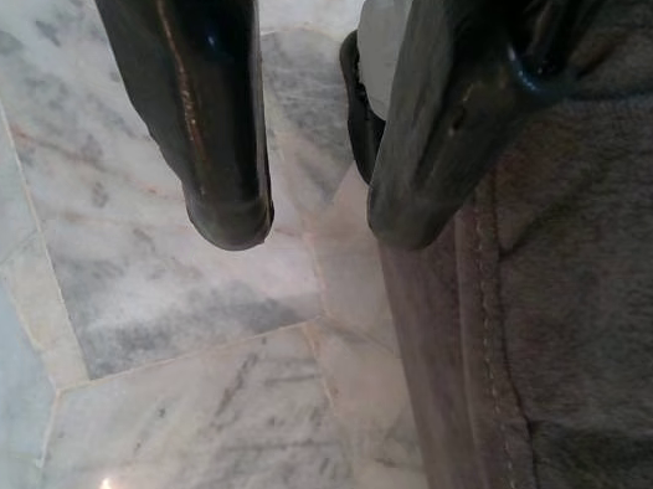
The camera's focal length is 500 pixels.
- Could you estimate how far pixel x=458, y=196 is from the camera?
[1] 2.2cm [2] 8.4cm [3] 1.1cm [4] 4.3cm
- 2
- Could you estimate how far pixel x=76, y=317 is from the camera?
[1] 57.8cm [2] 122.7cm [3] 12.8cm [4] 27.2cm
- 1
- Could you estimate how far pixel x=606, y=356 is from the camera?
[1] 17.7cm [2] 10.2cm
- 2
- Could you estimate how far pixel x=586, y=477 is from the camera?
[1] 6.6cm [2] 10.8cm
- 2
